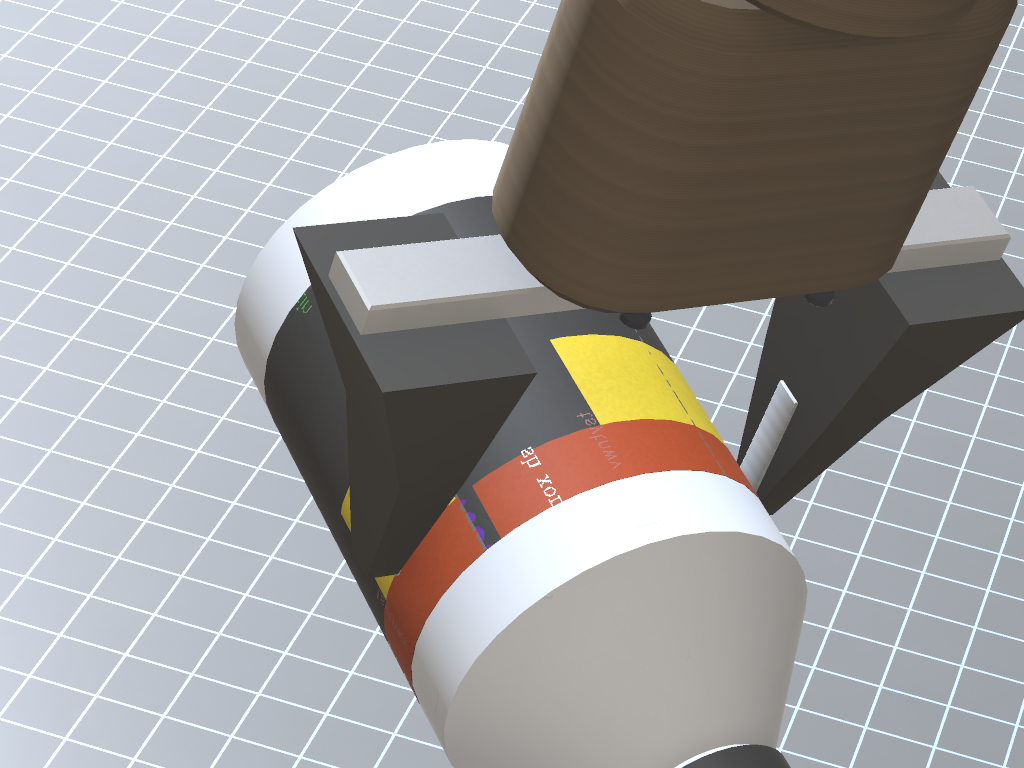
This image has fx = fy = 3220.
Question: whether pixel x=479, y=628 is farther from the viewer than pixel x=186, y=176
Answer: no

Question: whether pixel x=318, y=396 is farther from the viewer than pixel x=842, y=138
Answer: yes

Question: whether pixel x=263, y=702 is farther from the viewer than pixel x=560, y=521
Answer: yes

Question: From this vantage point, how far off is pixel x=730, y=568?
Answer: 52.2cm

Question: From pixel x=842, y=138, how far is pixel x=186, y=176?
Answer: 69.6cm

